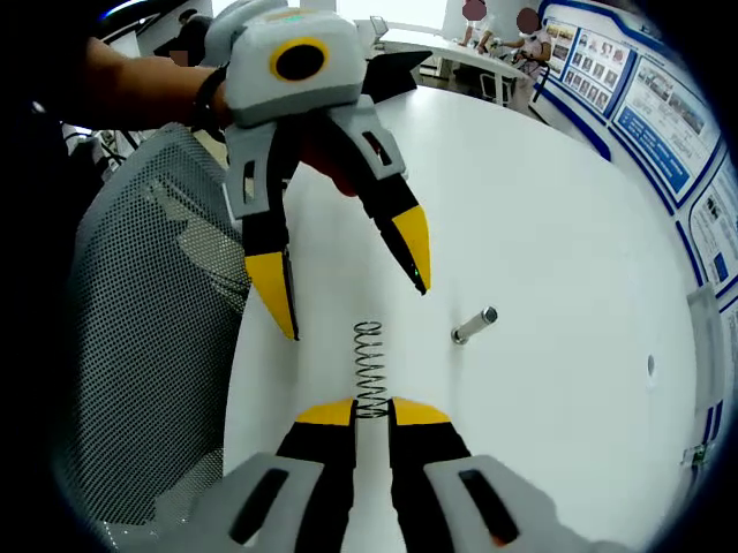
For the surface at (408,335) versus the surface at (451,84), the deeper object is the surface at (451,84).
Looking through the camera, the surface at (524,143) is about 37.5 cm away.
The surface at (532,221) lies at roughly 26.9 cm from the camera.
